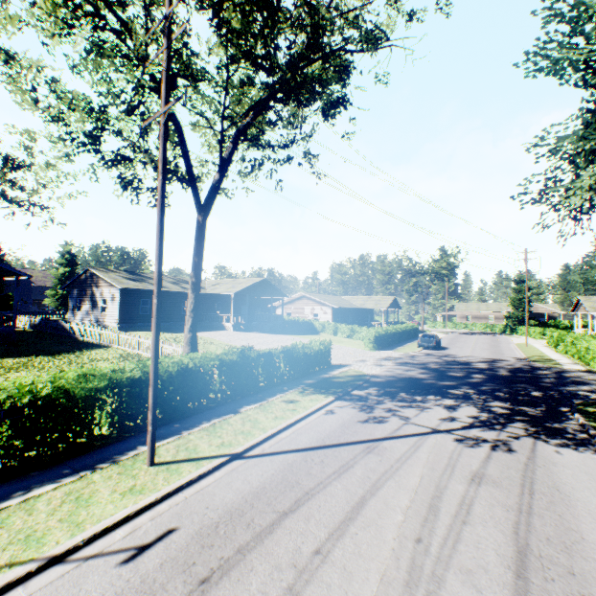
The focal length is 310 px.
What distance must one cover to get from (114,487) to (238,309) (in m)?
36.5

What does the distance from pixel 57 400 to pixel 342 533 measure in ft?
24.6

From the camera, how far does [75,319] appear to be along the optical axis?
33.2 meters

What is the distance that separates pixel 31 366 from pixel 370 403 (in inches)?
658

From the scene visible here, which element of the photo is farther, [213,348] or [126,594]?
[213,348]

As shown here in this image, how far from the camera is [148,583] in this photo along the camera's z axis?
4.48 m

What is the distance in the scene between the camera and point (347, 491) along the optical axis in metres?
6.87

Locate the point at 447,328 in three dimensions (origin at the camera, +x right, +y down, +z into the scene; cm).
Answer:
(3552, 721, 7275)

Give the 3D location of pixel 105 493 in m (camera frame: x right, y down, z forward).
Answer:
(-4.00, 4.09, 6.38)

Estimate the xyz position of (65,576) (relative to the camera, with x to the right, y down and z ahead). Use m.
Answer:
(-3.46, 4.15, 4.57)

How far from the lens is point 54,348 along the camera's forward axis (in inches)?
764

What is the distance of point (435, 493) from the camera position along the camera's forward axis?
22.4 feet

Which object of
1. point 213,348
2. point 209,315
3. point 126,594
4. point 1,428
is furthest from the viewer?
point 209,315

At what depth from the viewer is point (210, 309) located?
3844 centimetres

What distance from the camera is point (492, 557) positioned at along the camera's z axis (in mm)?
5106

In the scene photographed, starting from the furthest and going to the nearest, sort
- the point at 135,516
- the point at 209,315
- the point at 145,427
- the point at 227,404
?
the point at 209,315 → the point at 227,404 → the point at 145,427 → the point at 135,516

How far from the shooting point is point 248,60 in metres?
14.4

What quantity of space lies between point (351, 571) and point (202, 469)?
4.14 metres

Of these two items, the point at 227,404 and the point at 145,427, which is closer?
the point at 145,427

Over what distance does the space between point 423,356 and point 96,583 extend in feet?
88.5

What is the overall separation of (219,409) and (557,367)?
25.4 meters

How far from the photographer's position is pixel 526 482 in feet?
24.3

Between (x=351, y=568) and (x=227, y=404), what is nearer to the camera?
(x=351, y=568)
